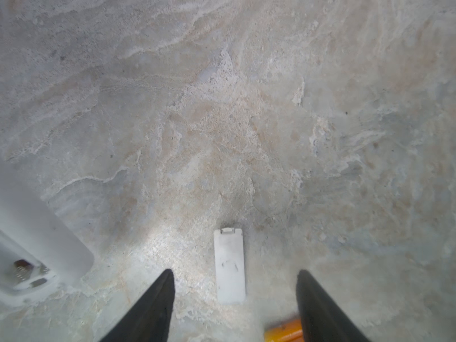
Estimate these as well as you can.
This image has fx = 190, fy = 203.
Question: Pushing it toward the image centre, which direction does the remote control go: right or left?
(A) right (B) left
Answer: (A)

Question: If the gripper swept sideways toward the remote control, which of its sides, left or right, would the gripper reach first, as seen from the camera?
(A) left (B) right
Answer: (B)

